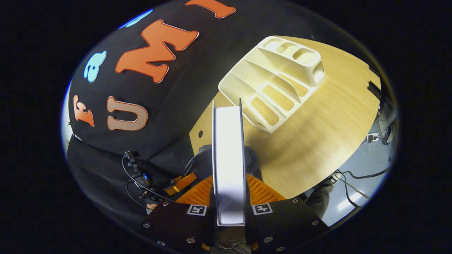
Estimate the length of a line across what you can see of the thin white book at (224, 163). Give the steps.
True size ≈ 3.1 cm
Opposite edges: (212, 165), (245, 162)
Size in pixels = √((245 - 212)² + (165 - 162)²) = 33 px
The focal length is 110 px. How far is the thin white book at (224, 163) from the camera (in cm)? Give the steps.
Depth = focal length × true size / size in pixels = 110 × 3.1 / 33 = 10.3 cm
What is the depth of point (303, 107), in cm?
31.3
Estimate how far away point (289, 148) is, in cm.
33.0
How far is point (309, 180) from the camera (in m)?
0.245
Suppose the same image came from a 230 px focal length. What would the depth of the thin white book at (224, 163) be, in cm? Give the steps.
Depth = focal length × true size / size in pixels = 230 × 3.1 / 33 = 21.6 cm
